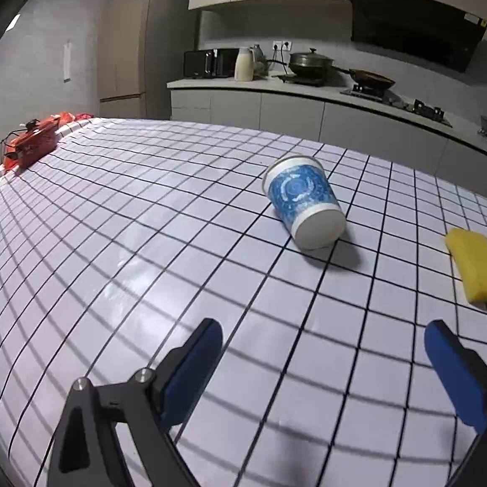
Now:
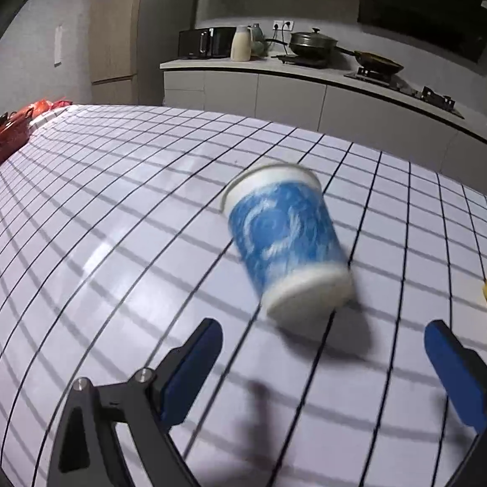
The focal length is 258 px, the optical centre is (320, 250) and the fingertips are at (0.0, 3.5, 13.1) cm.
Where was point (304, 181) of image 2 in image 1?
[314, 165]
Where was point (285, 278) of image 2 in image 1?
[306, 209]
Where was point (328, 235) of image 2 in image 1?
[330, 191]
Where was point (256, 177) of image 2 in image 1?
[284, 163]
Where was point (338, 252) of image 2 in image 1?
[336, 199]
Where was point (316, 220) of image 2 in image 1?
[322, 184]
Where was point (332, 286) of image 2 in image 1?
[332, 218]
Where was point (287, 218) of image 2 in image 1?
[306, 182]
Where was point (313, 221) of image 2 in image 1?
[321, 184]
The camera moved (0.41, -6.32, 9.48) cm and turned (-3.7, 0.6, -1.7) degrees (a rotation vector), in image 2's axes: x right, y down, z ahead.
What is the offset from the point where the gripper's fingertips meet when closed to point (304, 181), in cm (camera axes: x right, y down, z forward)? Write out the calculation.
Match in image 1: (314, 165)
Lens distortion: too large to triangulate
Estimated depth ~ 15.7 cm
Right of the camera ~ -1.1 cm
Down from the camera ~ -4.3 cm
Offset = (right, down, depth) - fingertips = (-1.1, -4.3, 15.7) - (0.0, 3.5, 13.1) = (-1.1, -7.8, 2.6) cm
Between the fingers? no
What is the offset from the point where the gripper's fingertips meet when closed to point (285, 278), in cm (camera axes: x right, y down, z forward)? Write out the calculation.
Match in image 1: (306, 209)
Lens distortion: small
Without the rotation = (306, 209) rotated by (3.7, -0.6, 1.7) degrees = (305, 191)
Parallax in y = 191 - 278 = -87 px
Pixels from centre = 191 - 250 = -59 px
Depth = (focal length * move down - pixels from centre * move ahead) / parallax = (258 * (-6.32) - (-59) * 9.48) / (-87) = (-1630.56 - (-559.32)) / (-87) = -1071.24 / (-87) = 12.3 cm
Right of the camera = (x - centre x) * depth / focal length = (285 - 320) * 12.3 / 258 = -1.7 cm
Down from the camera = (y - centre y) * depth / focal length = (278 - 250) * 12.3 / 258 = 1.3 cm
Offset = (right, down, depth) - fingertips = (-1.7, 1.3, 12.3) - (0.0, 3.5, 13.1) = (-1.7, -2.2, -0.8) cm
Between the fingers? no
